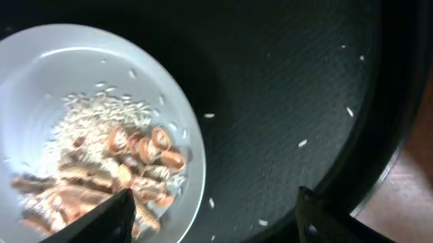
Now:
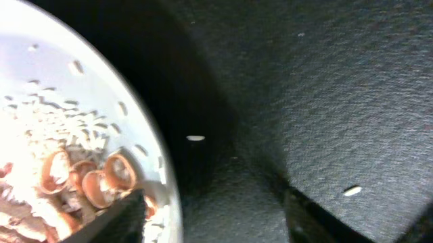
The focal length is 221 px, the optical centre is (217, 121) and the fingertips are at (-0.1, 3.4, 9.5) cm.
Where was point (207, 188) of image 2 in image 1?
[216, 148]
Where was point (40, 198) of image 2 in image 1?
[107, 157]
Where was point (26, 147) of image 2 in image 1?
[95, 125]
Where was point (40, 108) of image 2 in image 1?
[106, 99]
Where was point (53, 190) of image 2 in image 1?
[117, 151]
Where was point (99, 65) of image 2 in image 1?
[151, 71]
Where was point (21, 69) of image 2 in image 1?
[94, 75]
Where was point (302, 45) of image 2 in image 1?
[270, 60]
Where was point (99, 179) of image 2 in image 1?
[148, 144]
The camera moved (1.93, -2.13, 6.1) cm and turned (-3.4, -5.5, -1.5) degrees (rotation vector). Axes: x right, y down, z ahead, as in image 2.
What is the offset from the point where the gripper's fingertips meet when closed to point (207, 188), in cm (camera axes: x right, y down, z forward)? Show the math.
Same point in image 1: (216, 148)
Lens distortion: small
Corrected for the turn = (216, 148) rotated by (3.4, 5.5, 1.5) degrees = (237, 135)
Disparity in y = 135 - 188 = -53 px
Pixels from centre = 135 - 121 = 14 px
Depth = (focal length * move down - pixels from centre * move ahead) / disparity = (221 * (-2.13) - 14 * 6.1) / (-53) = (-470.73 - 85.4) / (-53) = -556.13 / (-53) = 10.5 cm
Right of the camera = (x - centre x) * depth / focal length = (207 - 217) * 10.5 / 221 = -0.5 cm
Down from the camera = (y - centre y) * depth / focal length = (188 - 121) * 10.5 / 221 = 3.2 cm
Offset = (right, down, depth) - fingertips = (-0.5, 3.2, 10.5) - (-0.1, 3.4, 9.5) = (-0.4, -0.2, 1.0) cm
Between the fingers? maybe
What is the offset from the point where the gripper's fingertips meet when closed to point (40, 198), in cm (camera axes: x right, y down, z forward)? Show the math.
Same point in image 1: (107, 157)
Lens distortion: small
Corrected for the turn = (107, 157) rotated by (3.4, 5.5, 1.5) degrees = (132, 140)
Disparity in x = 132 - 40 = 92 px
Pixels from centre = 132 - 217 = -85 px
Depth = (focal length * move right - pixels from centre * move ahead) / disparity = (221 * 1.93 - (-85) * 6.1) / 92 = (426.53 - (-518.5)) / 92 = 945.03 / 92 = 10.3 cm
Right of the camera ≈ -8.4 cm
Down from the camera ≈ 3.6 cm
Offset = (right, down, depth) - fingertips = (-8.4, 3.6, 10.3) - (-0.1, 3.4, 9.5) = (-8.3, 0.2, 0.8) cm
Between the fingers? no
